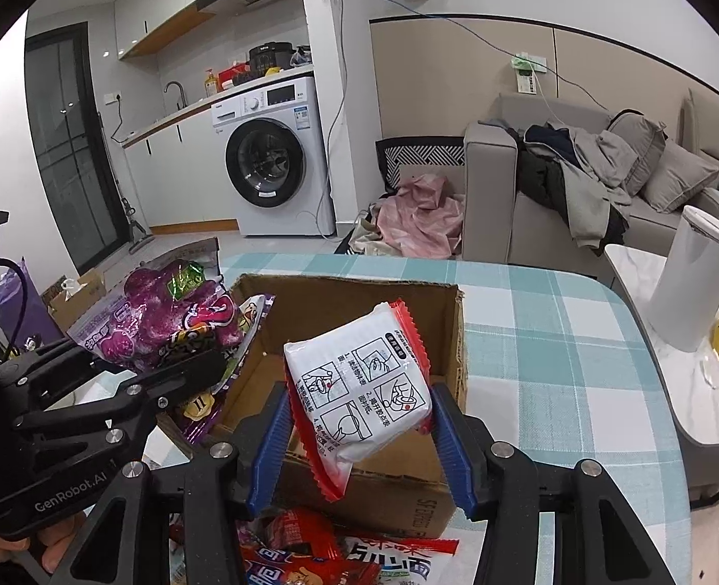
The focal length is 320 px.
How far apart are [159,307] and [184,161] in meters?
2.601

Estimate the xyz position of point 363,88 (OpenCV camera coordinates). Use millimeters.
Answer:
(21, -1323, 1730)

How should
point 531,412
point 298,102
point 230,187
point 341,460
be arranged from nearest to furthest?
point 341,460 → point 531,412 → point 298,102 → point 230,187

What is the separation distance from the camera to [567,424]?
0.751 ft

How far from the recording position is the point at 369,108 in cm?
191.1

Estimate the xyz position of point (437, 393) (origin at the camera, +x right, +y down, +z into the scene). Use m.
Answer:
(0.029, 0.037, 0.109)

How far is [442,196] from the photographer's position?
7.071 ft

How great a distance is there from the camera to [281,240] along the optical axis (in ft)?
6.852

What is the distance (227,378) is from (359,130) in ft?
6.336

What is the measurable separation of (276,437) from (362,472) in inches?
2.30

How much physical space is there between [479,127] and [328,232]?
113.9cm

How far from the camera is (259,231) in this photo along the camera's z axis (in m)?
2.152

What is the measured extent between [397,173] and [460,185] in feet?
1.614

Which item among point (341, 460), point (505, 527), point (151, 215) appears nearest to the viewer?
point (505, 527)

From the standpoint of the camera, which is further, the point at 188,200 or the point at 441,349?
the point at 188,200

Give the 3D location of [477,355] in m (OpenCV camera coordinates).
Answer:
(0.128, 0.067, 0.320)

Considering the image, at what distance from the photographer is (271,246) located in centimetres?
202.9

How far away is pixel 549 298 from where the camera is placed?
1.259ft

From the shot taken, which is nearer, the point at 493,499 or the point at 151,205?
the point at 493,499

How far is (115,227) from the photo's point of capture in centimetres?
230.3

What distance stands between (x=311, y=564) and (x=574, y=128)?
2.084m

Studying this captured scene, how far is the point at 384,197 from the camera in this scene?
225.7cm
